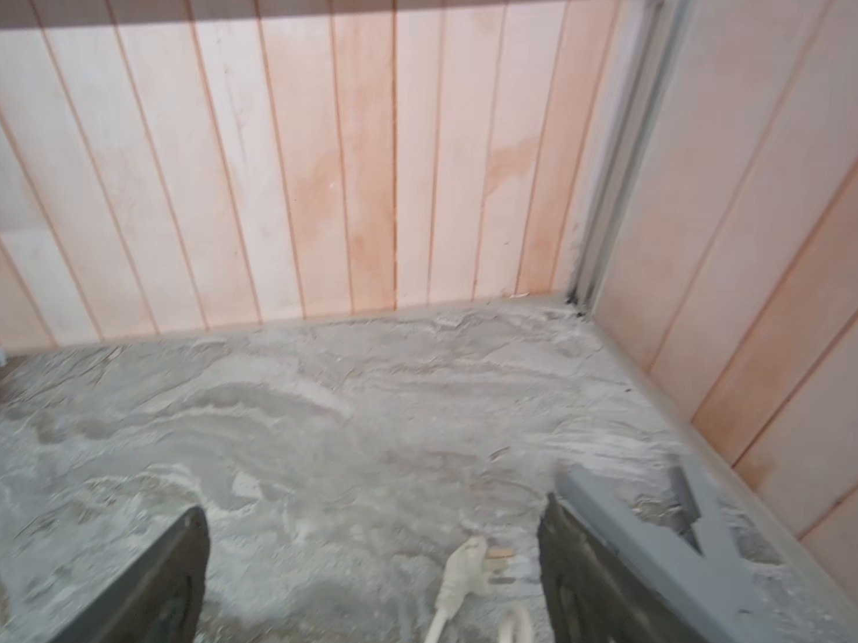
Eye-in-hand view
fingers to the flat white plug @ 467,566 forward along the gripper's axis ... 11.7 centimetres
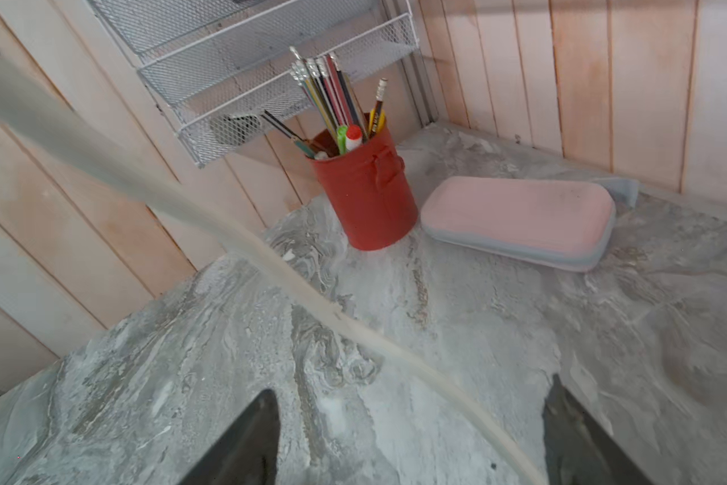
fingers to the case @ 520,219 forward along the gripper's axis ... 22.6 centimetres
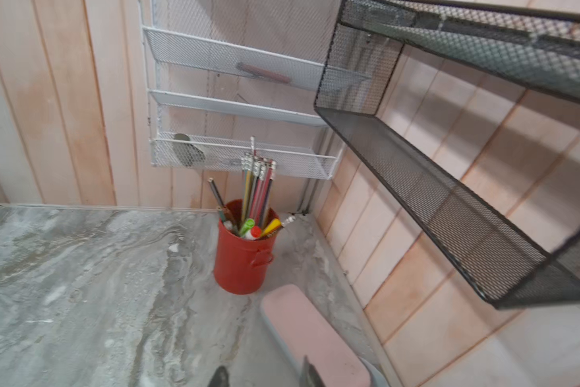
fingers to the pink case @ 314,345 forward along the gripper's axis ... 19.4 centimetres
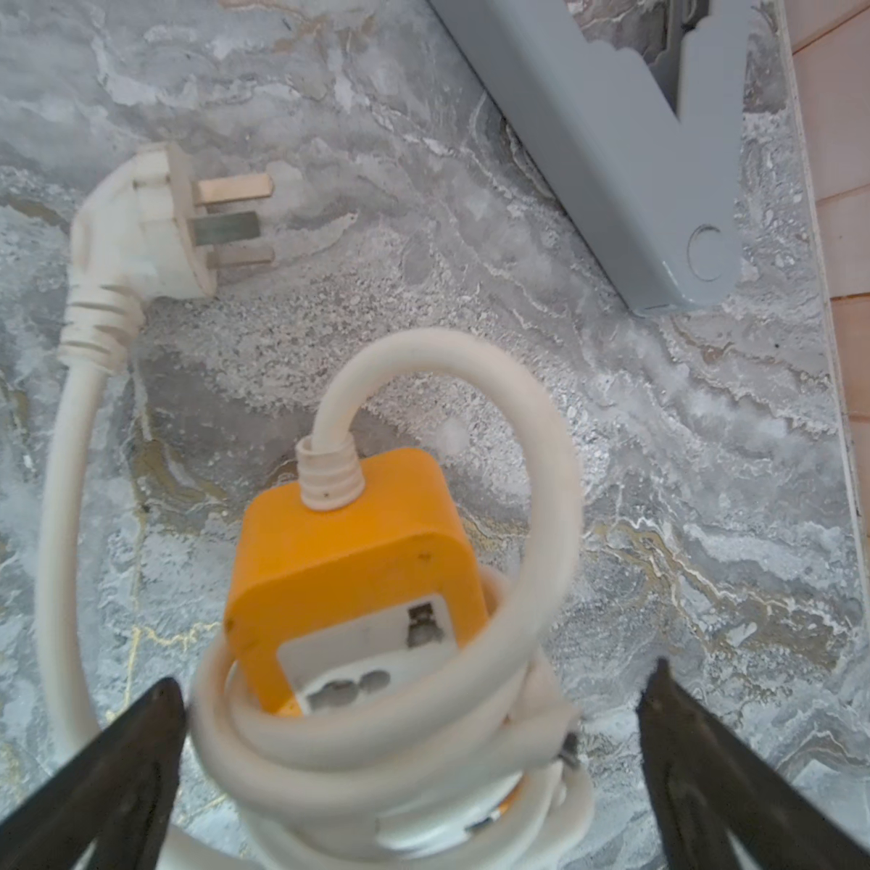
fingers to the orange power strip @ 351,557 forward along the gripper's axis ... 0.7 centimetres
